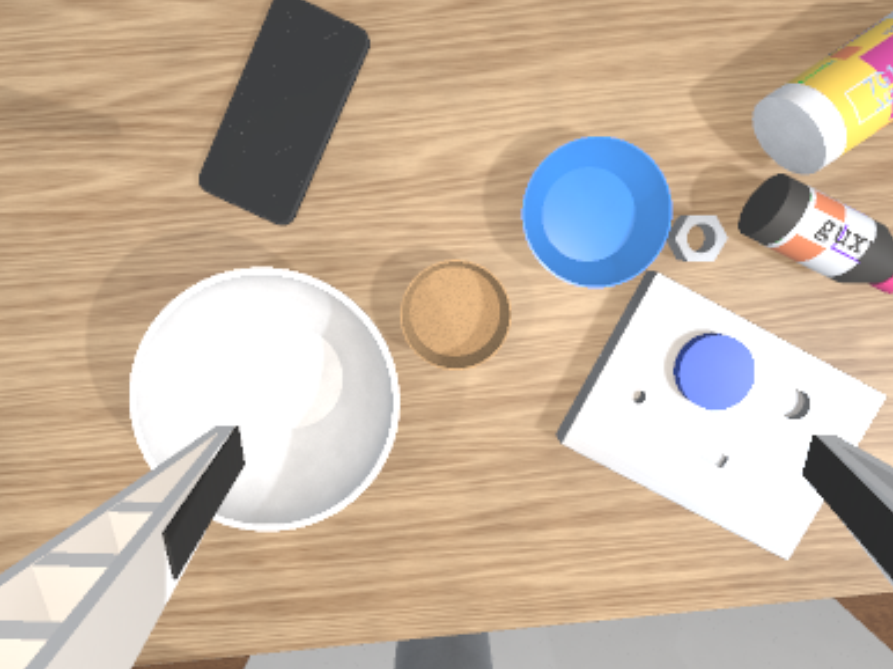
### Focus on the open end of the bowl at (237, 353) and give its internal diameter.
15.7 cm

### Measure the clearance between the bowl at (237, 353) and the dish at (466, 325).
2.1 cm

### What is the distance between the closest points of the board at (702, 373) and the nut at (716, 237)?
1.6 cm

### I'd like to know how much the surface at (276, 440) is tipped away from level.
41°

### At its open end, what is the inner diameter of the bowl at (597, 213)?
9.8 cm

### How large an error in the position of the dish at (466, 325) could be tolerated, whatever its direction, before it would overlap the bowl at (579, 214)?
2.9 cm

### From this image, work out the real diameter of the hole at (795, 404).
2.2 cm

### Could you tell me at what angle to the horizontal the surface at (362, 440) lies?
55°

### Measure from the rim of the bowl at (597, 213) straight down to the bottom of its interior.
2.1 cm

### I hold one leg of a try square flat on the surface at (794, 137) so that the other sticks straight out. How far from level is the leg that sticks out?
0°

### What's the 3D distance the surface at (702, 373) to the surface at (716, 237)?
9.5 cm

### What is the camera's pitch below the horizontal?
80°

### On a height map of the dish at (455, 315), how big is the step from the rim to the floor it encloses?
1.9 cm

